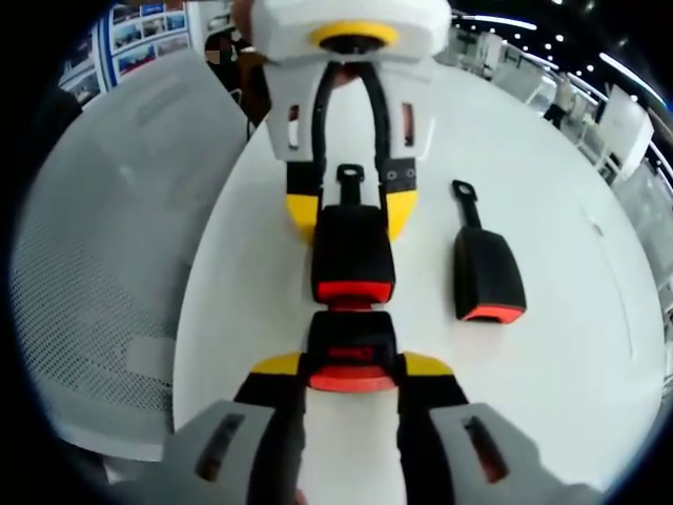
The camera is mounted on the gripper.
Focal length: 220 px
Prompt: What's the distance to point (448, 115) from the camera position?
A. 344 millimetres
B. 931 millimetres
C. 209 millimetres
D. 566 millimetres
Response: A.

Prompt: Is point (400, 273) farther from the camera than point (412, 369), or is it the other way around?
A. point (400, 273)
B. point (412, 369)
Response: A.

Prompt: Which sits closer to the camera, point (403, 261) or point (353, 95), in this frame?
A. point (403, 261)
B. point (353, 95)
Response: A.

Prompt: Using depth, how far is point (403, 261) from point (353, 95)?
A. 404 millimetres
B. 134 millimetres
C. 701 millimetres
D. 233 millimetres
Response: A.

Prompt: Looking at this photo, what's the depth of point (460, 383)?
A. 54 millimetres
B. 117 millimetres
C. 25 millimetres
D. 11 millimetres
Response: B.

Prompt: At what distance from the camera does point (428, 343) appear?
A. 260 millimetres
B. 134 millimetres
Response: B.

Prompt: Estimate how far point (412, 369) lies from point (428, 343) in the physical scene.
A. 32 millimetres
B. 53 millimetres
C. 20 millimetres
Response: B.

